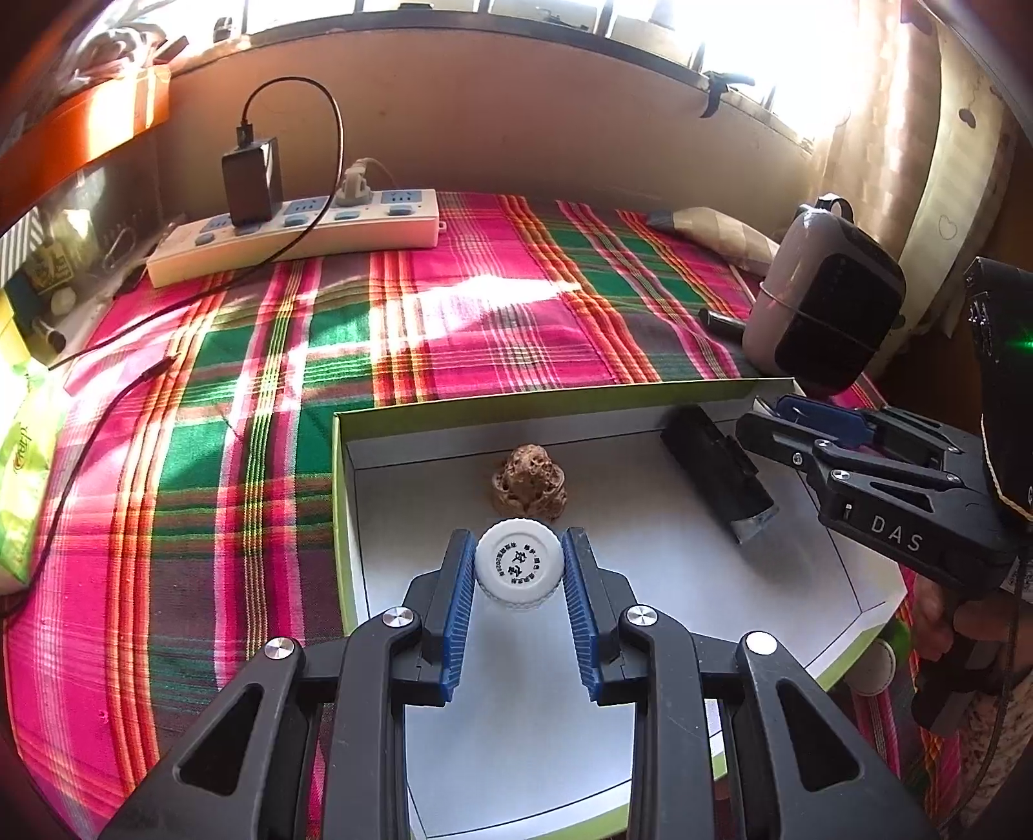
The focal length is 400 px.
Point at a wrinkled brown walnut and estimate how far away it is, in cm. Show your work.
Pixel: (529, 483)
Endpoints: (493, 476), (563, 485)
Size in pixels = sqrt((563 - 493)**2 + (485 - 476)**2) = 71 px
Real size ~ 2.5 cm
Distance from the camera = focal length * real size / size in pixels = 400 * 2.5 / 71 = 14.1 cm
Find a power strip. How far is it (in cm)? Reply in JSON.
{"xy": [399, 220], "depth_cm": 24.9}
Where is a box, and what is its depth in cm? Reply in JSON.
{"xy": [540, 762], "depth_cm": 9.8}
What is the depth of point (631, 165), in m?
0.41
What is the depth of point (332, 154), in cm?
33.0
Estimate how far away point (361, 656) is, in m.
0.06
